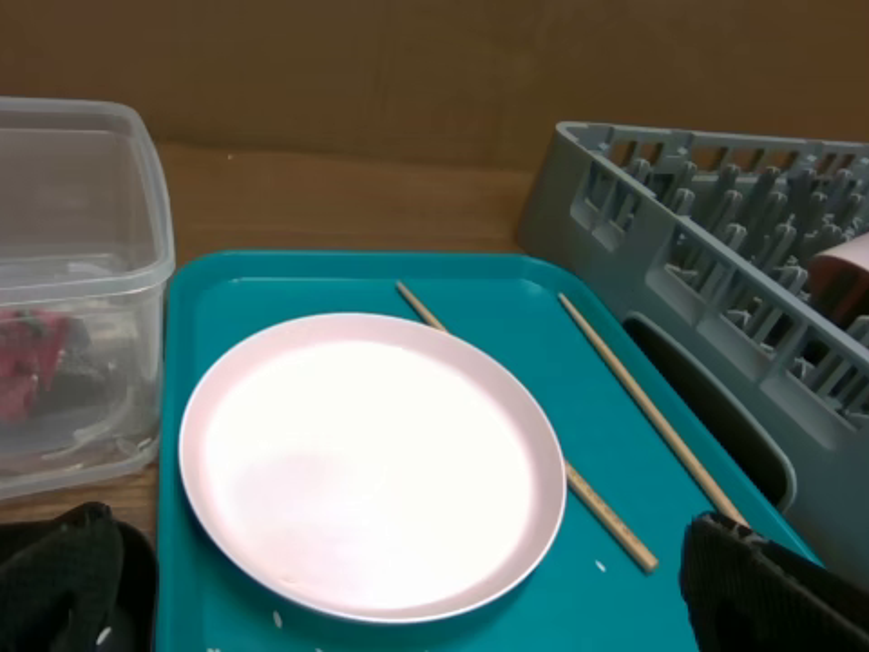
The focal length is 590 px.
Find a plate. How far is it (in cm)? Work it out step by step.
Location: (375, 479)
Edge pixels: (191, 400), (552, 536)
Span in the image = √((552 - 191)² + (536 - 400)²) = 386 px
Physical span ≈ 17.9 cm
Depth = focal length × physical span / span in the image = 590 × 17.9 / 386 = 27.4 cm
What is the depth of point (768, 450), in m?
0.32
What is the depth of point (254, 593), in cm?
23.4
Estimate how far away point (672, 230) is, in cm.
37.8
